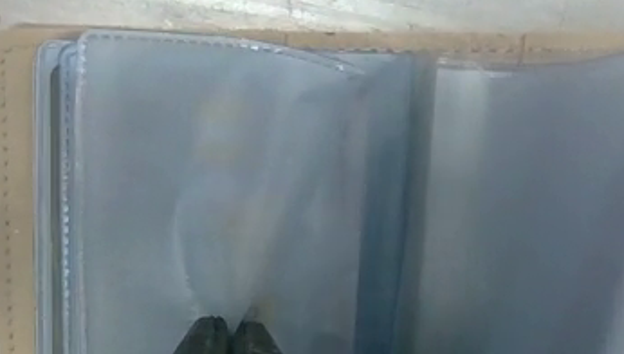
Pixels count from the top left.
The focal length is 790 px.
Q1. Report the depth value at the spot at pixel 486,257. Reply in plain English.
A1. The camera sees the spot at pixel 486,257 at a depth of 15.2 centimetres.

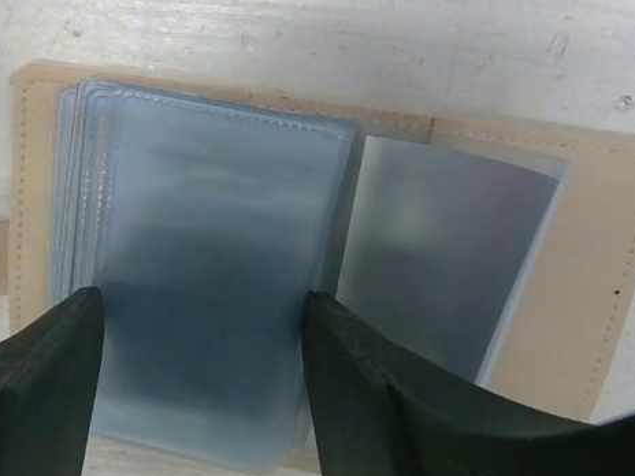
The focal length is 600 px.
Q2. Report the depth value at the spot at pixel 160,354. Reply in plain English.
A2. The camera sees the spot at pixel 160,354 at a depth of 14.8 centimetres.

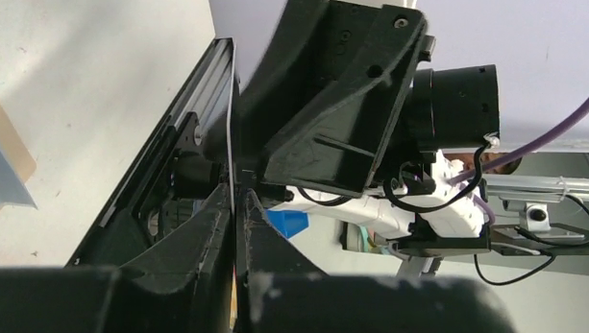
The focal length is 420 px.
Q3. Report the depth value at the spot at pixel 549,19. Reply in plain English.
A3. The camera sees the spot at pixel 549,19 at a depth of 64.8 centimetres.

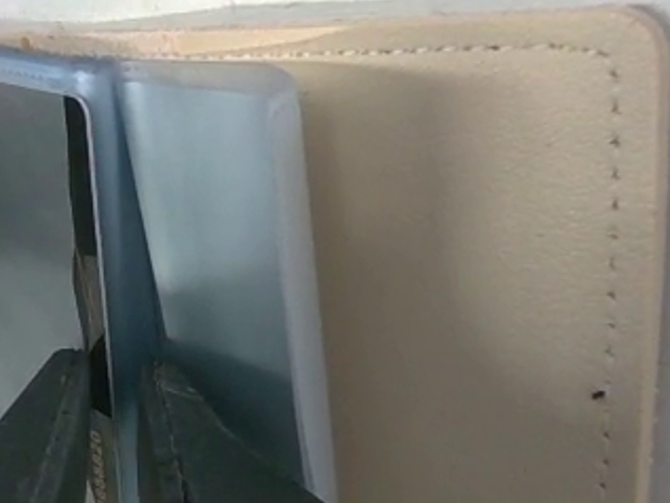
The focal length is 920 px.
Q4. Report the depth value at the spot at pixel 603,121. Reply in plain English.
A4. The camera sees the spot at pixel 603,121 at a depth of 9.3 centimetres.

